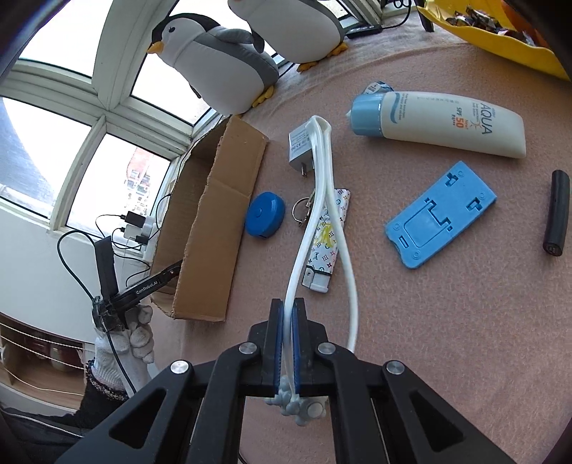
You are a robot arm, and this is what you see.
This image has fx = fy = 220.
Which is farther out, the point at <463, 324> or the point at <227, 287>? Reply in plain English.
My answer is the point at <227, 287>.
Which is farther out, the point at <112, 196> or the point at <277, 239>? Reply in plain English.
My answer is the point at <112, 196>.
Which is farther out, the point at <237, 236> or the point at <215, 407>? Reply in plain English.
My answer is the point at <237, 236>.
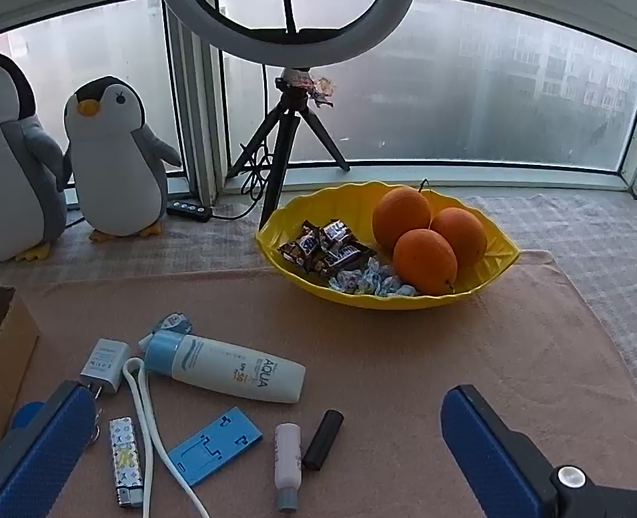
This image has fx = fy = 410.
Which is farther out, the point at <457, 152> or the point at <227, 252>? Reply in plain English.
My answer is the point at <457, 152>.
Which is farther out, the point at <7, 65> or the point at <228, 420>? Reply in plain English.
My answer is the point at <7, 65>.
Which is farther out, the point at <147, 249> or the point at <378, 173>? Reply in plain English.
My answer is the point at <378, 173>.
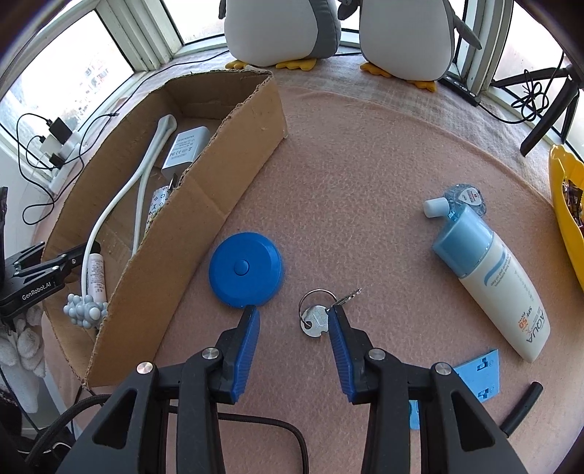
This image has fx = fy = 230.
Which is farther out, the point at <481, 283> or the point at <403, 166>? Reply in plain English.
My answer is the point at <403, 166>.
Which is farther out, the point at <361, 243> or the point at <443, 127>? Reply in plain English.
My answer is the point at <443, 127>.
Which is farther out, the point at <205, 375> or the point at <460, 247>? Reply in plain English.
My answer is the point at <460, 247>.
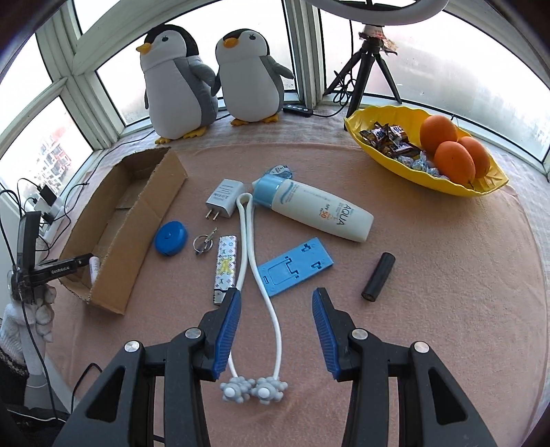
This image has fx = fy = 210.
Which is farther out, the point at <318, 187> or the point at <260, 260>? Reply in plain English.
My answer is the point at <318, 187>.
Which is farther out, the point at <220, 411> or the point at <99, 173>? Reply in plain English.
My answer is the point at <99, 173>.
Which is farther out, the point at <330, 151> or the point at <425, 173>? Reply in plain English.
My answer is the point at <330, 151>.
